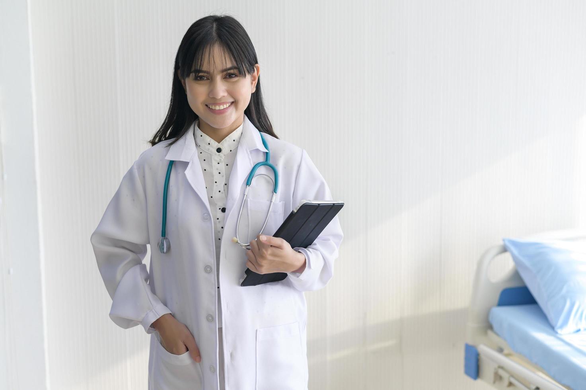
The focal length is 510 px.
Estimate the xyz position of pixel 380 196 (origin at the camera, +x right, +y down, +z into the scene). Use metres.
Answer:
(0.36, 0.01, 2.09)

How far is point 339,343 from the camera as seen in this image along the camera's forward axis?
2105 millimetres

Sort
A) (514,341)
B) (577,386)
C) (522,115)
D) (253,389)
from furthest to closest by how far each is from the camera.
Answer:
(522,115), (514,341), (577,386), (253,389)

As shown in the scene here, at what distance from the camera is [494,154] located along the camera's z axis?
2.19 m

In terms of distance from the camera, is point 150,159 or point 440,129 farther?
point 440,129

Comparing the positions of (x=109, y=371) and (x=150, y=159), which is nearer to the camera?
(x=150, y=159)

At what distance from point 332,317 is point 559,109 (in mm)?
1346

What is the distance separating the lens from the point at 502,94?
2.17 metres

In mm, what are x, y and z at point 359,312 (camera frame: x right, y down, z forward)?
(276, 487, 2113)

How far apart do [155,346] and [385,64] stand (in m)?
1.40

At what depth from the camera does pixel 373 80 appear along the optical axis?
2027 millimetres

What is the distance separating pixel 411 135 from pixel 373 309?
74 cm

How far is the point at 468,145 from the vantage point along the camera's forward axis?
2.16m

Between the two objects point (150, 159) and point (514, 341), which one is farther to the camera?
point (514, 341)

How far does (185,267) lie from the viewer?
1.11 metres

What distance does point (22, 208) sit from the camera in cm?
175

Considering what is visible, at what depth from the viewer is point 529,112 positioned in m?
2.20

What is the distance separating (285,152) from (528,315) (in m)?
1.29

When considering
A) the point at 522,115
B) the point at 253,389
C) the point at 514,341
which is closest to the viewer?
the point at 253,389

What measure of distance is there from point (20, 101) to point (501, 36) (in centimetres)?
188

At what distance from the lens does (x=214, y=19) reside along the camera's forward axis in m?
1.10

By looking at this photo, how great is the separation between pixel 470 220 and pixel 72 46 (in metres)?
1.71

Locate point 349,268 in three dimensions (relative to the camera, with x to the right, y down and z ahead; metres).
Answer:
(0.23, 0.30, 2.08)
